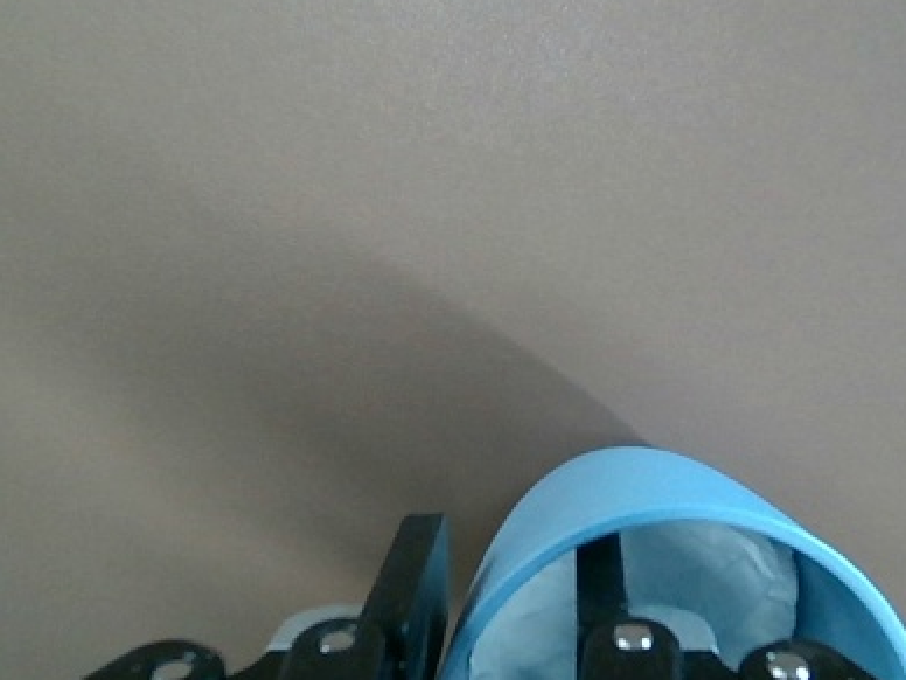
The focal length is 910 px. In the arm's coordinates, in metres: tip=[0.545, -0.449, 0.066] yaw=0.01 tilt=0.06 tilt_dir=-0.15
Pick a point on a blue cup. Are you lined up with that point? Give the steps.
Blue cup: pixel (591, 510)
Where the gripper would land: (508, 560)
Gap right in the picture ~ 0.015 m
Gap up in the picture ~ 0.013 m
Picture right, in the arm's axes = (cos(yaw), sin(yaw)) = (cos(0.01), sin(0.01)) = (1.000, 0.010)
Picture up, in the arm's axes = (-sin(yaw), cos(yaw)) = (-0.010, 1.000)
Move = gap right * picture right + gap up * picture up = 0.015 * (1.000, 0.010) + 0.013 * (-0.010, 1.000) = (0.015, 0.013) m
Target = tip + move = (0.545, -0.449) + (0.015, 0.013) = (0.560, -0.436) m
Length of the move = sqrt(0.015**2 + 0.013**2) = 0.01985 m
Lined up (within 0.02 m)? 0.01985 < 0.02, so yes
